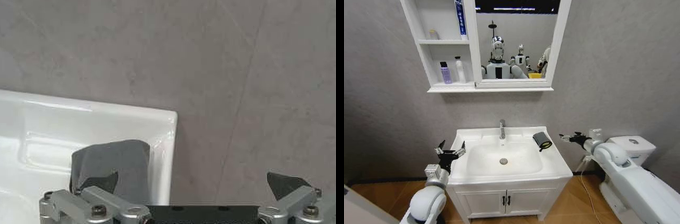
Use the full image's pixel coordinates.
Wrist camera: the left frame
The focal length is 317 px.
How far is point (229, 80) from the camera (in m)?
0.447
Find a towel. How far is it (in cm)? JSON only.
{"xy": [112, 164], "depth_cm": 38.2}
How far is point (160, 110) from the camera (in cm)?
47.4
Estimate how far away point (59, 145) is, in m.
0.453
